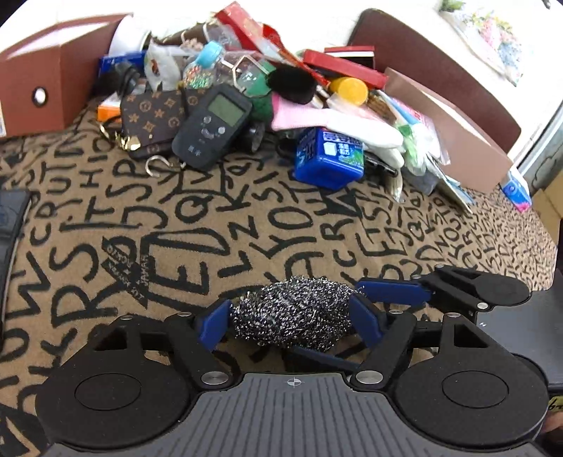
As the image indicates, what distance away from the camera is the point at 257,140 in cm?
26.4

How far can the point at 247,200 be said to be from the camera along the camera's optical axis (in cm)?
22.6

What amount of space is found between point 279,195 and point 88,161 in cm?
19.4

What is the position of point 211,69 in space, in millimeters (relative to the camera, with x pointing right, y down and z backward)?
(-83, -176, -224)

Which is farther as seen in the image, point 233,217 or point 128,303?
point 233,217

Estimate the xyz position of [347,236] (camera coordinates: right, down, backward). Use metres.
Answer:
(0.052, -0.002, -0.241)

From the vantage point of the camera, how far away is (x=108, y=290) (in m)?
0.136

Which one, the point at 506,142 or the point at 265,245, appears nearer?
the point at 265,245

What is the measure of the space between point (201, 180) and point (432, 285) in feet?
0.691

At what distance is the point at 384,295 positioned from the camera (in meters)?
0.190

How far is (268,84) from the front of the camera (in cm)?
22.0

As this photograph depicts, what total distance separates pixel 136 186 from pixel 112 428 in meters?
0.203

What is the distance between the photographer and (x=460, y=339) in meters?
0.078

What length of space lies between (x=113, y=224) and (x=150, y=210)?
33mm

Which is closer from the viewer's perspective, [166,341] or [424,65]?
[166,341]

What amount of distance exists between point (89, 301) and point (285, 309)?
0.125 metres

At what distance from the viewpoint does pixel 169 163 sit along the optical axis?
222 mm

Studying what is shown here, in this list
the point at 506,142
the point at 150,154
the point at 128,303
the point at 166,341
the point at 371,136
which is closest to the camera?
the point at 166,341

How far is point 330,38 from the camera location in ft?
1.443

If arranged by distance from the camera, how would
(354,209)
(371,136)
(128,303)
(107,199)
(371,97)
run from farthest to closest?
(371,97) → (354,209) → (371,136) → (107,199) → (128,303)

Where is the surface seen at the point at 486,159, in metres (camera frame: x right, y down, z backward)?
(0.402, -0.162, -0.412)

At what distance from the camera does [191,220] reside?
7.60 inches

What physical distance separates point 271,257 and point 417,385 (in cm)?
15.4
